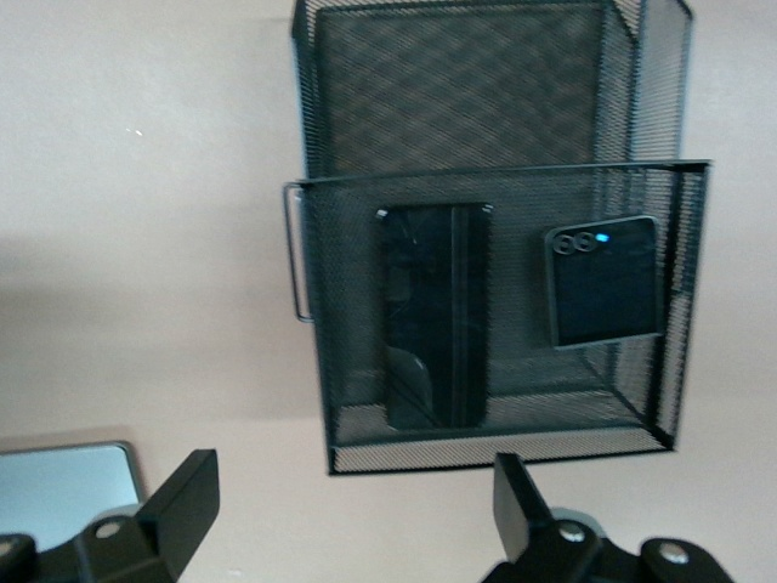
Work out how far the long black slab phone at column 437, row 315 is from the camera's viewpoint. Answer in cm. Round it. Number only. 32
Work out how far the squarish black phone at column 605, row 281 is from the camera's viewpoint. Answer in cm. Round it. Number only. 30
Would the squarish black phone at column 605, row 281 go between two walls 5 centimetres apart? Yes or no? No.
